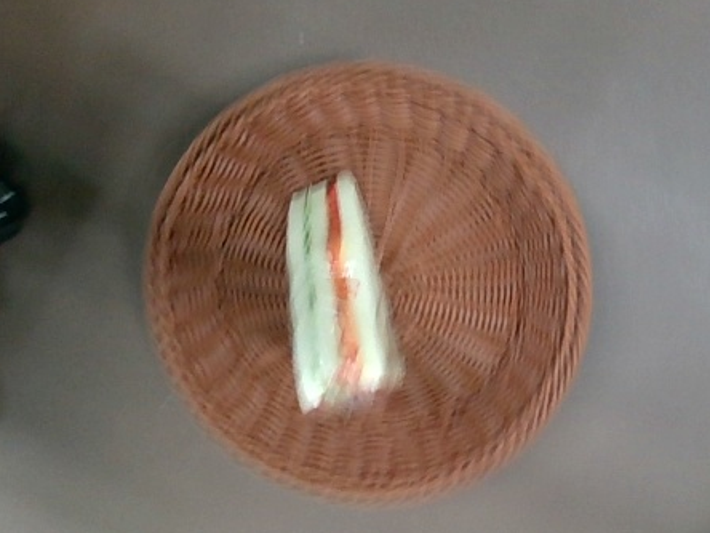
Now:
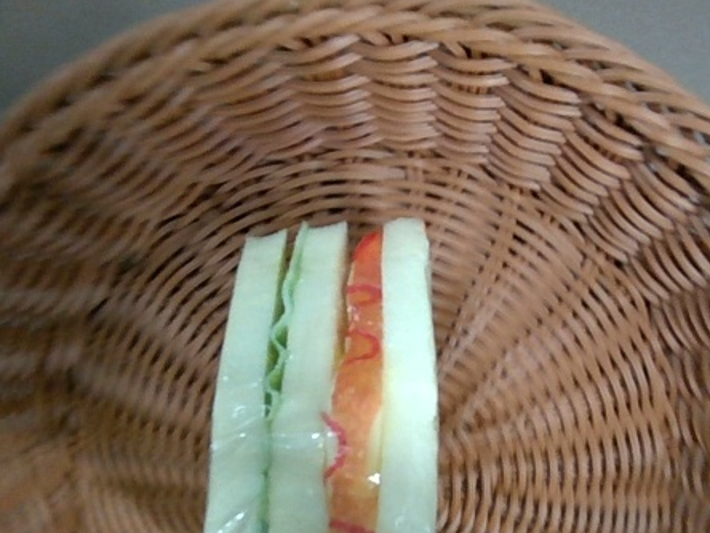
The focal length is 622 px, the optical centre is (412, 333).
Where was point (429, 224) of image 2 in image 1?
[365, 161]
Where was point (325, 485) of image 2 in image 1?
[337, 268]
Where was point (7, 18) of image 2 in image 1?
[146, 116]
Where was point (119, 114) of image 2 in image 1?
[220, 152]
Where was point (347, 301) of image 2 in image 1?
[331, 203]
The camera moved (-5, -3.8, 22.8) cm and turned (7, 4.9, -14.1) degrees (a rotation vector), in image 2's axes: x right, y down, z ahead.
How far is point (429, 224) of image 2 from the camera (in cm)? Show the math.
In image 1: (365, 161)
Lens distortion: small
With the camera's turn undone = (365, 161) rotated by (-7, -4.9, 14.1) degrees = (347, 226)
Disparity in x = 347 − 429 = -82 px
Pixels from centre = 347 − 412 = -65 px
Depth = (focal length × move right − pixels from centre × move ahead) / disparity = (622 × (-5) − (-65) × 22.8) / (-82) = (-3110 − (-1482)) / (-82) = -1628 / (-82) = 19.9 cm
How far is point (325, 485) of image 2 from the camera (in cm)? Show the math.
In image 1: (337, 268)
Lens distortion: small
With the camera's turn undone = (337, 268) rotated by (-7, -4.9, 14.1) degrees = (293, 320)
Disparity in y = 320 − 485 = -165 px
Pixels from centre = 320 − 333 = -13 px
Depth = (focal length × move down − pixels from centre × move ahead) / disparity = (622 × (-3.8) − (-13) × 22.8) / (-165) = (-2363.6 − (-296.4)) / (-165) = -2067.2 / (-165) = 12.5 cm
